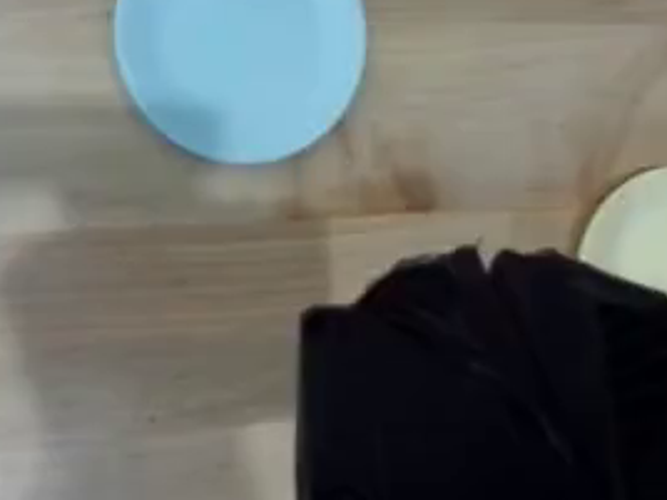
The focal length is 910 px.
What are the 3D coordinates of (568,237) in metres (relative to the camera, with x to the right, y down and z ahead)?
(0.118, -0.007, 0.465)

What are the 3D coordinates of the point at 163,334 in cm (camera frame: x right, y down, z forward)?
(-7.6, 3.7, 40.1)

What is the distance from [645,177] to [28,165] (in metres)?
0.302

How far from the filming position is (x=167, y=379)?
402 millimetres

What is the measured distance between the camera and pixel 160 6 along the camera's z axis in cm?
39.0

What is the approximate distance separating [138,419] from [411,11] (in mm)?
228

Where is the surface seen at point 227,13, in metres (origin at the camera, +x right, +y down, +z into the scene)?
(-0.048, -0.106, 0.400)

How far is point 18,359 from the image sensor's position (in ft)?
1.251

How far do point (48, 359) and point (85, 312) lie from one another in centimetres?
2.5

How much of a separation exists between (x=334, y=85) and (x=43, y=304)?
162 millimetres

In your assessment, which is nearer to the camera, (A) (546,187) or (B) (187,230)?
(B) (187,230)

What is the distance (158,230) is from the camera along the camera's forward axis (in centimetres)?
39.8

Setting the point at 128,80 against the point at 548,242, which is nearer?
the point at 128,80

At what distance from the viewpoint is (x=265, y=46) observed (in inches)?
15.99

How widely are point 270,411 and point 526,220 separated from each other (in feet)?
0.519

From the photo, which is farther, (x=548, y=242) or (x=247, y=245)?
(x=548, y=242)

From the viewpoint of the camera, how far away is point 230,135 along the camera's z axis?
0.402 m

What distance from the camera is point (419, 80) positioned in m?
0.435

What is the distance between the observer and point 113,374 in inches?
15.53

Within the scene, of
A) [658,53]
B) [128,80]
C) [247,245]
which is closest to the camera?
[128,80]

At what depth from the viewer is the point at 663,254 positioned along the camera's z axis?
47.8cm

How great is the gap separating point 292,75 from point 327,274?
9.4cm

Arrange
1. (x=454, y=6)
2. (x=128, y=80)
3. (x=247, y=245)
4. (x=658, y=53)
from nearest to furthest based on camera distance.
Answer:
(x=128, y=80) < (x=247, y=245) < (x=454, y=6) < (x=658, y=53)
